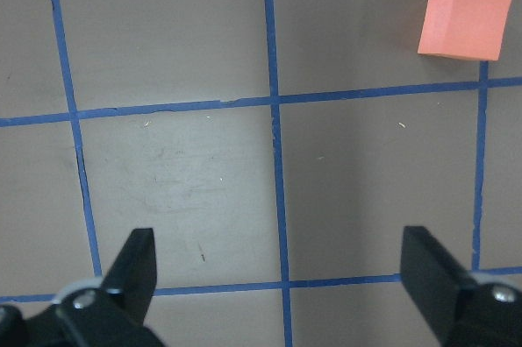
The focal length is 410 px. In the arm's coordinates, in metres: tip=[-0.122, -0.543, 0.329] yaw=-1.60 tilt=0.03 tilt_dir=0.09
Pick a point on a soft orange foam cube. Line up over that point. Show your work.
Soft orange foam cube: pixel (464, 20)
Spot straight below the gripper: (265, 119)
Offset right in the picture ~ 0.195 m
Offset up in the picture ~ 0.104 m
Picture right, in the arm's axes = (cos(yaw), sin(yaw)) = (cos(-1.60), sin(-1.60)) = (-0.029, -1.000)
Picture up, in the arm's axes = (-sin(yaw), cos(yaw)) = (1.000, -0.029)
Move = offset right * picture right + offset up * picture up = 0.195 * (-0.029, -1.000) + 0.104 * (1.000, -0.029) = (0.098, -0.198) m
Goal = tip + move = (-0.122, -0.543) + (0.098, -0.198) = (-0.024, -0.741) m
Distance to move = sqrt(0.098**2 + (-0.198)**2) = 0.221 m
Lined up before moving (within 0.02 m)? 0.221 >= 0.02, so no
